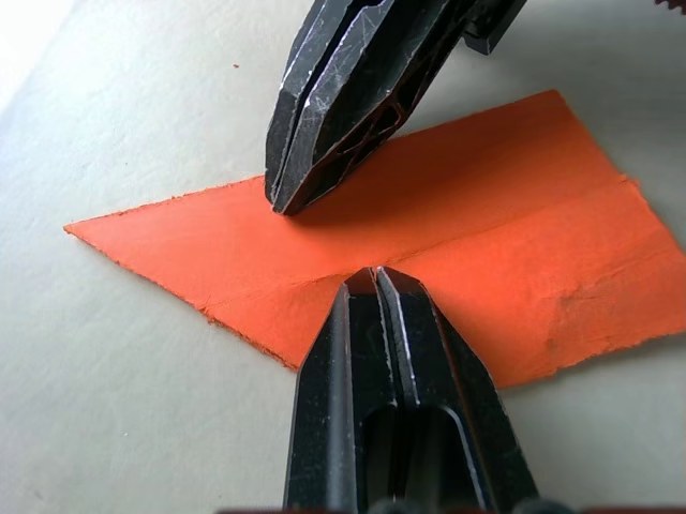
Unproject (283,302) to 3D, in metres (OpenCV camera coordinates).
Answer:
(-0.014, 0.011, 0.100)

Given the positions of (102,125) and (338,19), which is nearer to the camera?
(338,19)

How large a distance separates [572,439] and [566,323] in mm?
24

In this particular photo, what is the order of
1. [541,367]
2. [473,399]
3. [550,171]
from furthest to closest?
[550,171] > [541,367] > [473,399]

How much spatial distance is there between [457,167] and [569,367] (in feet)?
0.186

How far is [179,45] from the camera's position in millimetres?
148

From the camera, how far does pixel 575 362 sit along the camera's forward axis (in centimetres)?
8.9

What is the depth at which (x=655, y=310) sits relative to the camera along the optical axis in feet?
0.299

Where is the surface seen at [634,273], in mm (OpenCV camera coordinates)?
(66, 4, 94)

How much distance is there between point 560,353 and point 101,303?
109 millimetres

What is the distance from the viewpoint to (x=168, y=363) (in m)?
0.099

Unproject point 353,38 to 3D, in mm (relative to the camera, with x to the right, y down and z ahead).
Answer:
(2, -47, 90)

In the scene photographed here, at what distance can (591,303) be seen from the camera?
9.2 cm

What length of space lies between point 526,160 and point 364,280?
0.195 feet

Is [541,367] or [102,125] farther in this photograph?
[102,125]

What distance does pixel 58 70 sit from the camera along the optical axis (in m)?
0.147

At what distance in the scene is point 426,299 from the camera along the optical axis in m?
0.077

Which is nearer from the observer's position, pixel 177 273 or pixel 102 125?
pixel 177 273

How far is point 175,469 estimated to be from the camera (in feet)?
0.292

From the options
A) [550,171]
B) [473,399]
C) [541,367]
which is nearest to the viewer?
[473,399]

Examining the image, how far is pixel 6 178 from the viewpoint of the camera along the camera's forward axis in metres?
0.127

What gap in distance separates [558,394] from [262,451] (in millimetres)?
64

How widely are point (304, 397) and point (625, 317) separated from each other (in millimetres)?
73
